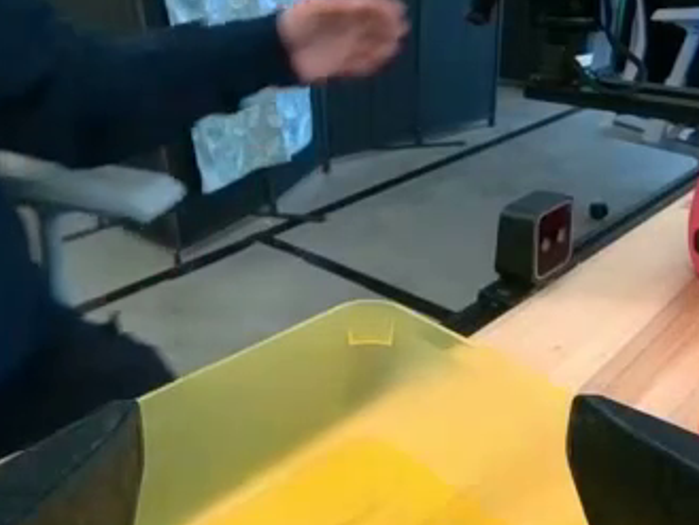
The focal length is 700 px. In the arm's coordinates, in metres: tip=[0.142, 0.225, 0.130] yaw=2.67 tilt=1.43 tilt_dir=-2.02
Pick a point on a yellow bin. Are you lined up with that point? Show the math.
Yellow bin: pixel (332, 496)
Where the gripper would land if lowered vertically: below the picture
Gap right in the picture ≈ -0.016 m
Gap up in the picture ≈ 0.133 m
Picture right, in the arm's axes = (cos(yaw), sin(yaw)) = (cos(2.67), sin(2.67)) = (-0.891, 0.454)
Picture up, in the arm's axes = (-sin(yaw), cos(yaw)) = (-0.454, -0.891)
Move = gap right × picture right + gap up × picture up = -0.016 × (-0.891, 0.454) + 0.133 × (-0.454, -0.891) = (-0.046, -0.126) m
New position = tip + move = (0.142, 0.225) + (-0.046, -0.126) = (0.096, 0.099) m
Distance to move = √((-0.046)² + (-0.126)²) = 0.134 m
Lined up (within 0.02 m)? 0.134 ≥ 0.02, so no
